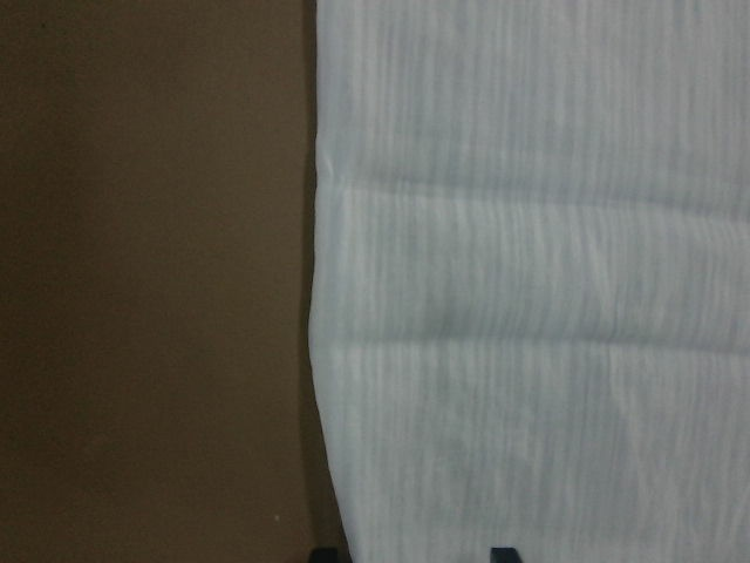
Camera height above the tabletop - 0.155 m.
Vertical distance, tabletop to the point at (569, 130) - 0.000 m.
